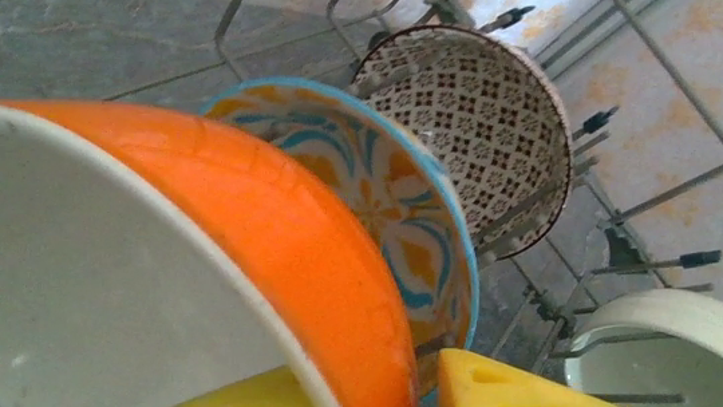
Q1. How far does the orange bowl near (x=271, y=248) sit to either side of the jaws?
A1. left 0.016 m

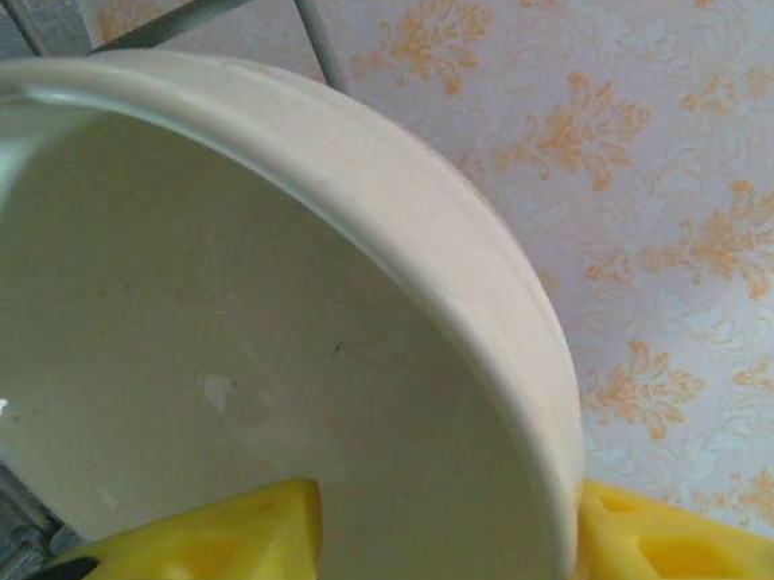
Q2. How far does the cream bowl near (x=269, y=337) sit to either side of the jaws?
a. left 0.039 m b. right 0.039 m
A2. a

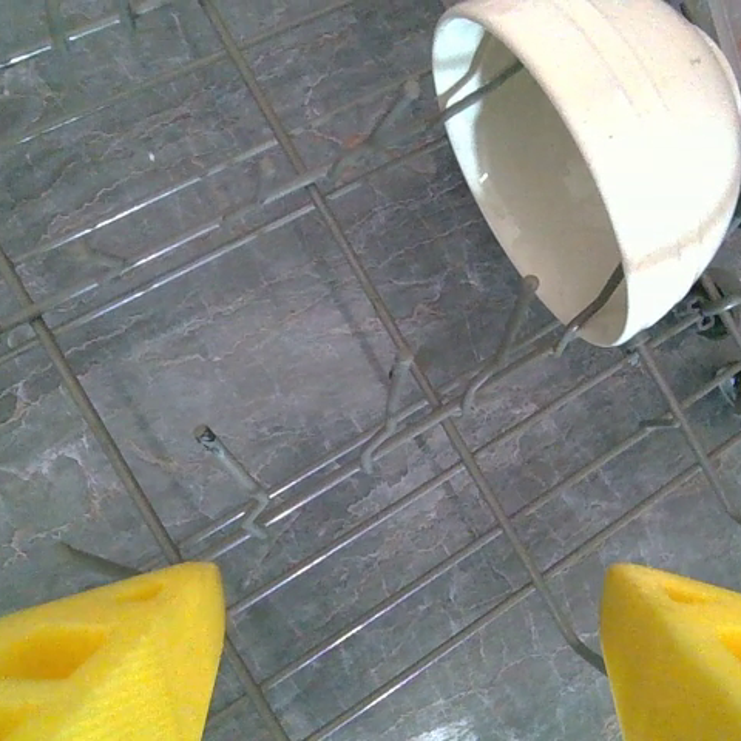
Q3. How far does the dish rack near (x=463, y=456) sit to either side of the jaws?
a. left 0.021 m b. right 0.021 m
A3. b

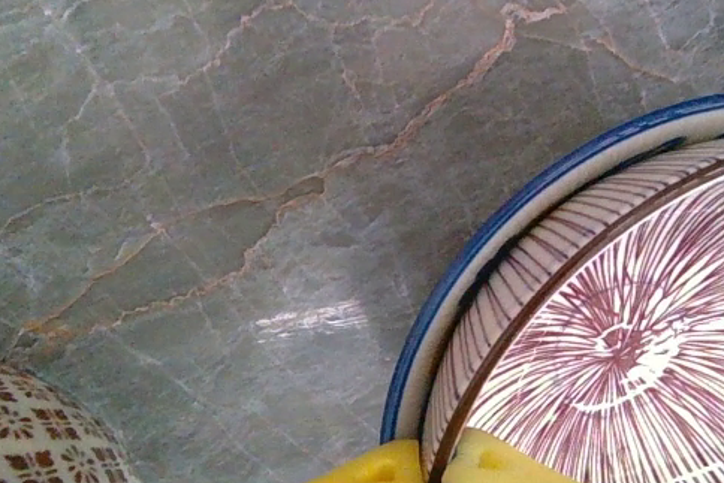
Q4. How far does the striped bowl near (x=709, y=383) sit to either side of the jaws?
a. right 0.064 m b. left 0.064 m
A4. a

